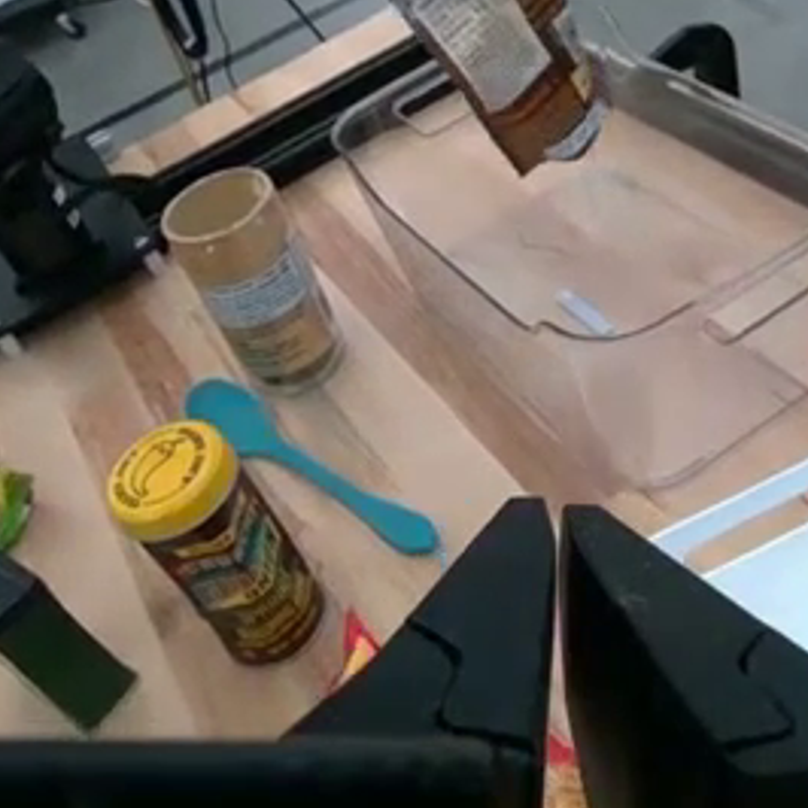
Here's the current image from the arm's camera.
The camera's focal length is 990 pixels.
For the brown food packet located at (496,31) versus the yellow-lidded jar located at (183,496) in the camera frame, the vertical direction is up.
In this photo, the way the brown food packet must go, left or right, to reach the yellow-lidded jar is left.
